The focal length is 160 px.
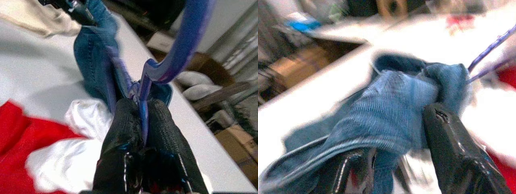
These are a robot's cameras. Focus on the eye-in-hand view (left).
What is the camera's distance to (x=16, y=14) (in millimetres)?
519

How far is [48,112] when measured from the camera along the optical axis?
0.34 meters

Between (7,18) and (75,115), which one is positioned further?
(7,18)

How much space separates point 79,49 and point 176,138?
13.21 inches

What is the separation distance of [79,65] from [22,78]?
0.13m

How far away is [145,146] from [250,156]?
51.27 inches

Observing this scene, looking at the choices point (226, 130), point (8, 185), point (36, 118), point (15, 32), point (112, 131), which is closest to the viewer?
point (112, 131)

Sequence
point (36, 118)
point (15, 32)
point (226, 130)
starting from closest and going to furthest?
point (36, 118), point (15, 32), point (226, 130)

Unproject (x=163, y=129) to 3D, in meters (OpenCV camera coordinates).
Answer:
(0.014, 0.013, 0.065)

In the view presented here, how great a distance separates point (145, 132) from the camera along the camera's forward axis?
69 mm

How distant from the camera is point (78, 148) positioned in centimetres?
25.7

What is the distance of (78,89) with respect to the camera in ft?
1.43

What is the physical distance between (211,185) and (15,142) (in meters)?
0.47

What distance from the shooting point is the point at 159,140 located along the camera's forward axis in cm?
6.2

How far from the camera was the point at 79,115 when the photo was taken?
32.0 centimetres

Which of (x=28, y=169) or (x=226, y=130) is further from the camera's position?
(x=226, y=130)

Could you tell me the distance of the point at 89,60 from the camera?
1.171ft

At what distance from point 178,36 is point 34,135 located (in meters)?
0.30

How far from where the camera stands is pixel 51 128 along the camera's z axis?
12.34 inches

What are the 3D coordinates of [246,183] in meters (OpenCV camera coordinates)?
(0.387, 0.287, 0.537)

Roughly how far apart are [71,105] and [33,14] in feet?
1.38

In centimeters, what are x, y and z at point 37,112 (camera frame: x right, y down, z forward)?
(-18.2, 3.3, 33.0)

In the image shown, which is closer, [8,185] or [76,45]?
[8,185]
